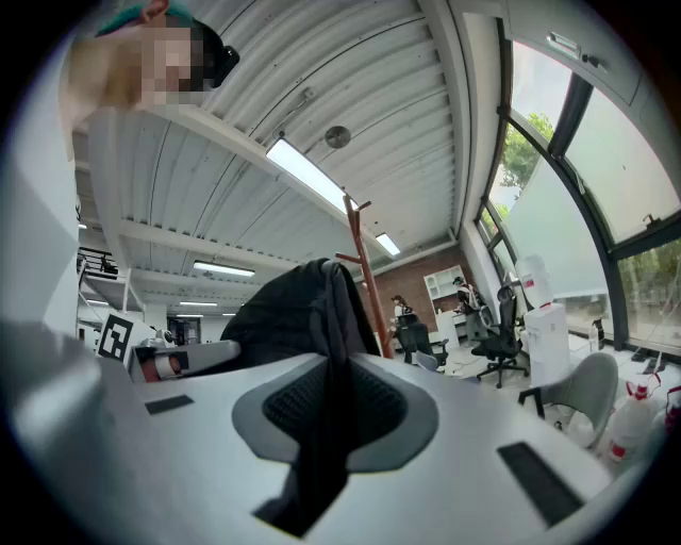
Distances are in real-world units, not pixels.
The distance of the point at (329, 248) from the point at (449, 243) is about 3.30 meters.
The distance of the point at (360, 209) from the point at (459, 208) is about 3.16 meters.
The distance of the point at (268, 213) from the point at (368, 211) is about 1.64 meters.
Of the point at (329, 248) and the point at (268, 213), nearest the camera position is the point at (268, 213).
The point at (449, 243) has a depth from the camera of 3.94 meters.
